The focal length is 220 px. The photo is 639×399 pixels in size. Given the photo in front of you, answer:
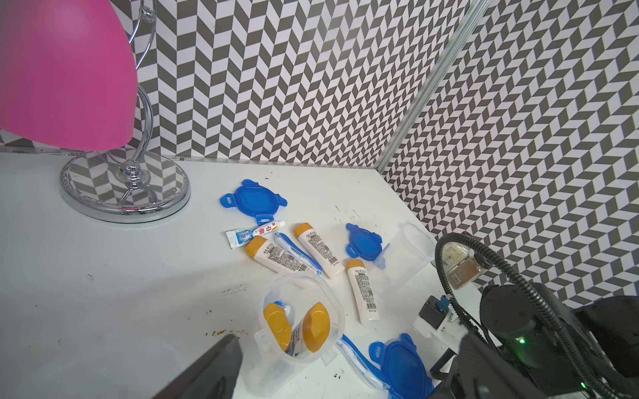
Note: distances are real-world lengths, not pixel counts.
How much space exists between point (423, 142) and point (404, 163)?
0.308 ft

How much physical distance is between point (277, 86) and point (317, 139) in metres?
0.19

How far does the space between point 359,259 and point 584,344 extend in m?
0.34

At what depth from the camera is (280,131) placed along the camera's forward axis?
0.56 meters

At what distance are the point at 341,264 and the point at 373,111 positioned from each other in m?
0.47

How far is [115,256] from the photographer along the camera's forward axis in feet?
0.94

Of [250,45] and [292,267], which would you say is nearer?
[292,267]

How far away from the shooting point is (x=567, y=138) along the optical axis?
517mm

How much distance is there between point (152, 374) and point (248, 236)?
199mm

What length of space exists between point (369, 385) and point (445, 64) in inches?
32.09

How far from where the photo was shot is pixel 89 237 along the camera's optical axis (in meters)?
0.29

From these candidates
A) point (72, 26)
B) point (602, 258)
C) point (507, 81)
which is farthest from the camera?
point (507, 81)

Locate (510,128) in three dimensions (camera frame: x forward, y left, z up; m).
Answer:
(0.596, -0.453, 0.217)

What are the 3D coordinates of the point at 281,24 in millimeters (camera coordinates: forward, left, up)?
(414, 107, 330)

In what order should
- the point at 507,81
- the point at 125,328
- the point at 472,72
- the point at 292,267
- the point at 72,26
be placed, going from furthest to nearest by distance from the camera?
the point at 472,72 > the point at 507,81 > the point at 292,267 > the point at 125,328 > the point at 72,26

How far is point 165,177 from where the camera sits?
376 millimetres

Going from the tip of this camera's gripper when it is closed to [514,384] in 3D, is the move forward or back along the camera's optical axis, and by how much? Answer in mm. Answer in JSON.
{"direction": "back", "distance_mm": 31}

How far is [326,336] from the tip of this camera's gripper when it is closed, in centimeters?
13.7

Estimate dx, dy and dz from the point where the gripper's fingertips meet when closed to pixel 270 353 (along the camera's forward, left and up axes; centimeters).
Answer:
(9.4, 5.9, -6.0)

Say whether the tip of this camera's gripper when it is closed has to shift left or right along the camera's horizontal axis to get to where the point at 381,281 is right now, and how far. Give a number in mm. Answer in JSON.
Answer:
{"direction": "right", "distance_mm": 86}

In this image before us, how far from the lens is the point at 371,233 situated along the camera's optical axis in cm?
55.9

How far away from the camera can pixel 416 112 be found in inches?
30.66

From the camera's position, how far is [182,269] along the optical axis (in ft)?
1.03

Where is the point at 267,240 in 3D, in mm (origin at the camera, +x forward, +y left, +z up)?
(386, 124, -44)

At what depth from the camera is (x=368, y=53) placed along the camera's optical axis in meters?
0.55

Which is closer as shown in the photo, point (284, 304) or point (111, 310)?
point (284, 304)

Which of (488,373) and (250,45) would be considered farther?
(250,45)
